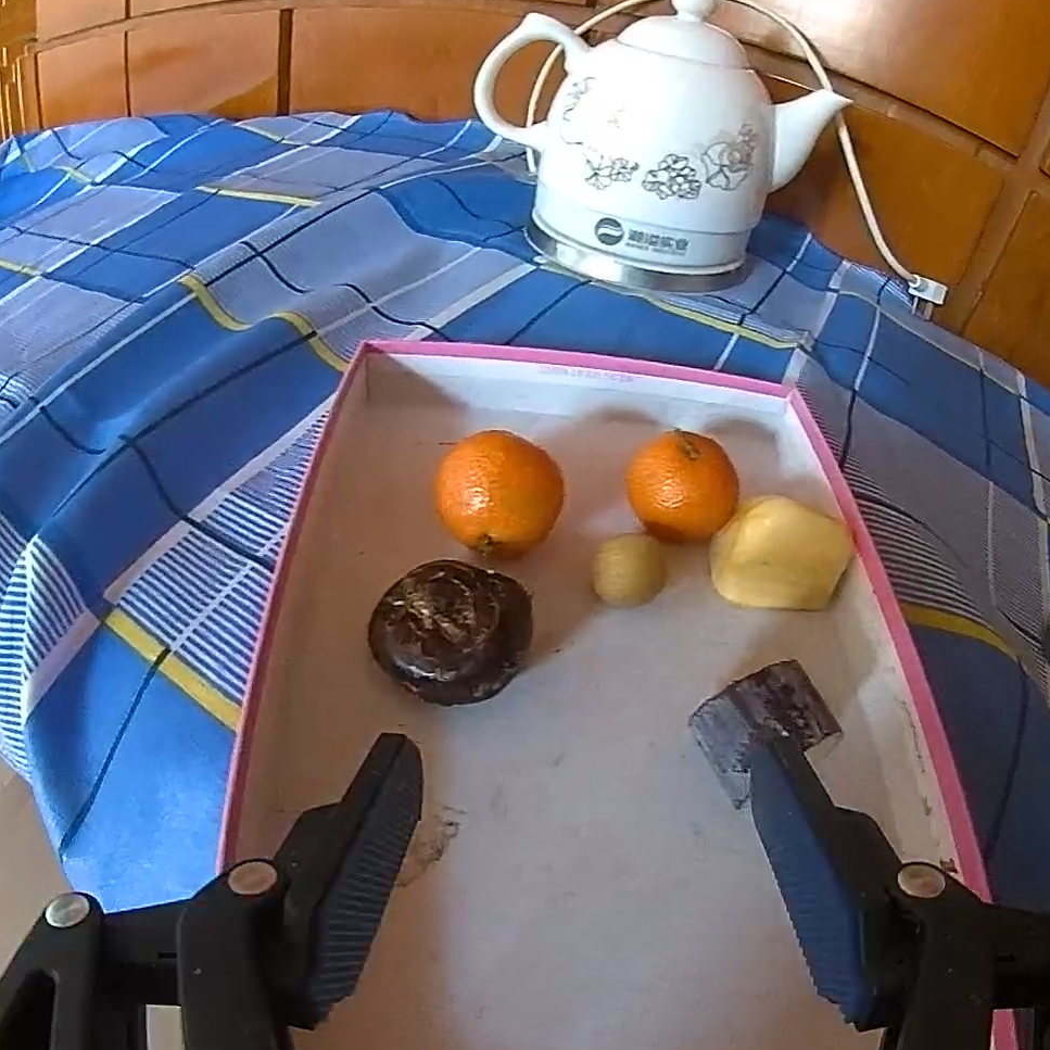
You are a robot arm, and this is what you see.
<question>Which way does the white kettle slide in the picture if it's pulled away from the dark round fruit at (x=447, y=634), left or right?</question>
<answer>Right</answer>
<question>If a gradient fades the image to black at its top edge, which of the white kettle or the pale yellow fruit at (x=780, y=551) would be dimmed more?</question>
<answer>The white kettle</answer>
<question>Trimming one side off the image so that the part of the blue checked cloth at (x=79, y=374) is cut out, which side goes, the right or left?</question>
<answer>Left</answer>
